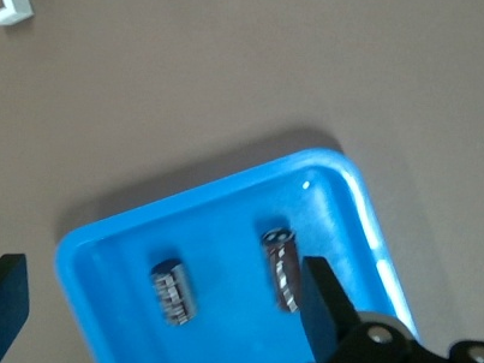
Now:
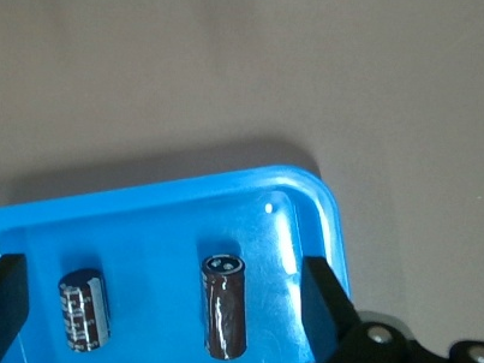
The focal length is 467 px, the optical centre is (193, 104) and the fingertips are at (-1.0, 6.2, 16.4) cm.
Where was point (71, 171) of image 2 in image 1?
[143, 183]
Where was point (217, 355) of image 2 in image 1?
[285, 310]
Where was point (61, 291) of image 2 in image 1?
[153, 280]
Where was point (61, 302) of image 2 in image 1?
[154, 288]
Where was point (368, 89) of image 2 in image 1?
[369, 75]
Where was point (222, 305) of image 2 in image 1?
[282, 269]
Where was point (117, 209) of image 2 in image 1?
[186, 207]
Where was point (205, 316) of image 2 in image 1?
[271, 280]
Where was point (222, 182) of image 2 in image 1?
[265, 171]
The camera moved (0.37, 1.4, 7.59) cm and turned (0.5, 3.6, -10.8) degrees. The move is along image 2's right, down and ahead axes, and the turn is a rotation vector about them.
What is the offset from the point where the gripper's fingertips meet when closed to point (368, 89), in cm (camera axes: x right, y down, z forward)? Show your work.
In image 1: (369, 75)
Lens distortion: small
Without the rotation = (369, 75) rotated by (-0.5, -3.6, 10.8) degrees = (338, 110)
Parallax in x = 338 - 368 = -30 px
Pixels from centre = 338 - 193 = 145 px
Depth = (focal length · move right - pixels from centre · move ahead) / parallax = (467 · 0.37 - 145 · 7.59) / (-30) = (172.79 - 1100.55) / (-30) = -927.76 / (-30) = 30.9 cm
Right of the camera = (x - centre x) · depth / focal length = (368 - 193) · 30.9 / 467 = 11.6 cm
Down from the camera = (y - centre y) · depth / focal length = (89 - 104) · 30.9 / 467 = -1.0 cm
Offset = (right, down, depth) - fingertips = (11.6, -1.0, 30.9) - (-1.0, 6.2, 16.4) = (12.6, -7.2, 14.5) cm
Between the fingers? no
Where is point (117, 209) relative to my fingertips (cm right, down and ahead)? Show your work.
In image 1: (186, 207)
Lens distortion: small
Without the rotation = (186, 207) rotated by (-0.5, -3.6, 10.8) degrees = (137, 206)
Parallax in x = 137 - 117 = 20 px
Pixels from centre = 137 - 193 = -56 px
Depth = (focal length · move right - pixels from centre · move ahead) / parallax = (467 · 0.37 - (-56) · 7.59) / 20 = (172.79 - (-425.04)) / 20 = 597.83 / 20 = 29.9 cm
Right of the camera = (x - centre x) · depth / focal length = (117 - 193) · 29.9 / 467 = -4.9 cm
Down from the camera = (y - centre y) · depth / focal length = (209 - 104) · 29.9 / 467 = 6.7 cm
Offset = (right, down, depth) - fingertips = (-4.9, 6.7, 29.9) - (-1.0, 6.2, 16.4) = (-3.9, 0.5, 13.5) cm
Between the fingers? no
